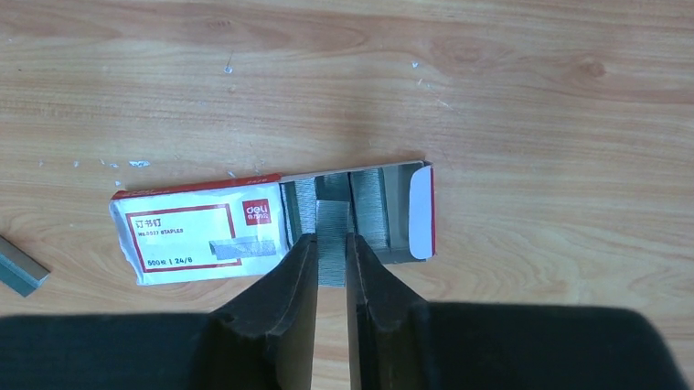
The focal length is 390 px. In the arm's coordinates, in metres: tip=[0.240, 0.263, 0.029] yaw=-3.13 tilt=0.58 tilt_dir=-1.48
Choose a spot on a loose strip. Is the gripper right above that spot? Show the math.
Loose strip: at (10, 264)
Where the gripper would land: (319, 228)
Gap right in the image ~ -0.137 m
Gap up in the image ~ -0.015 m
Image right, in the arm's axes = (cos(yaw), sin(yaw)) = (cos(-3.13), sin(-3.13)) = (-1.000, -0.012)
Image up, in the arm's axes = (-sin(yaw), cos(yaw)) = (0.012, -1.000)
Move = gap right * image right + gap up * image up = -0.137 * (-1.000, -0.012) + (-0.015) * (0.012, -1.000) = (0.137, 0.017) m
New position = tip + move = (0.240, 0.263) + (0.137, 0.017) = (0.377, 0.280) m
Length of the move = sqrt(0.137**2 + 0.017**2) = 0.138 m
Lined up (within 0.02 m)? 0.138 >= 0.02, so no
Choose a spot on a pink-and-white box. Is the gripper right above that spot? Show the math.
Pink-and-white box: at (195, 237)
Where the gripper would land: (319, 228)
Gap right in the image ~ -0.048 m
Gap up in the image ~ 0.002 m
Image right, in the arm's axes = (cos(yaw), sin(yaw)) = (cos(-3.13), sin(-3.13)) = (-1.000, -0.012)
Image up, in the arm's axes = (-sin(yaw), cos(yaw)) = (0.012, -1.000)
Move = gap right * image right + gap up * image up = -0.048 * (-1.000, -0.012) + 0.002 * (0.012, -1.000) = (0.048, -0.001) m
New position = tip + move = (0.240, 0.263) + (0.048, -0.001) = (0.288, 0.262) m
Length of the move = sqrt(0.048**2 + (-0.001)**2) = 0.048 m
Lined up (within 0.02 m)? 0.048 >= 0.02, so no
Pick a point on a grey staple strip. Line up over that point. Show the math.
Grey staple strip: at (335, 228)
Where the gripper would land: (319, 228)
Gap right in the image ~ 0.007 m
Gap up in the image ~ 0.007 m
Image right, in the arm's axes = (cos(yaw), sin(yaw)) = (cos(-3.13), sin(-3.13)) = (-1.000, -0.012)
Image up, in the arm's axes = (-sin(yaw), cos(yaw)) = (0.012, -1.000)
Move = gap right * image right + gap up * image up = 0.007 * (-1.000, -0.012) + 0.007 * (0.012, -1.000) = (-0.007, -0.007) m
New position = tip + move = (0.240, 0.263) + (-0.007, -0.007) = (0.233, 0.256) m
Length of the move = sqrt((-0.007)**2 + (-0.007)**2) = 0.010 m
Lined up to begin with (within 0.02 m)? 0.010 < 0.02, so yes
